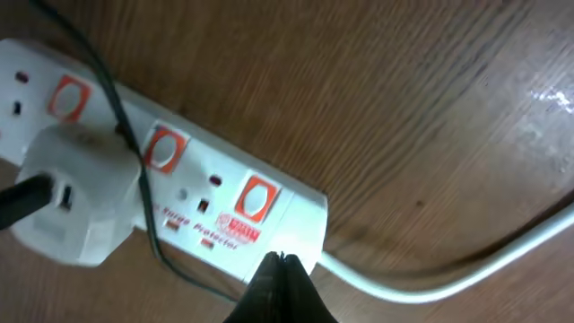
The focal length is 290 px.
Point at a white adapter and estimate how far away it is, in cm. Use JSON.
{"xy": [76, 206], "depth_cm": 12.6}
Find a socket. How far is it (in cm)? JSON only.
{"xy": [189, 183], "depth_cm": 15.2}
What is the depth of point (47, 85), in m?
0.15
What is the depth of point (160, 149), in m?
0.15
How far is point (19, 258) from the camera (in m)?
0.23
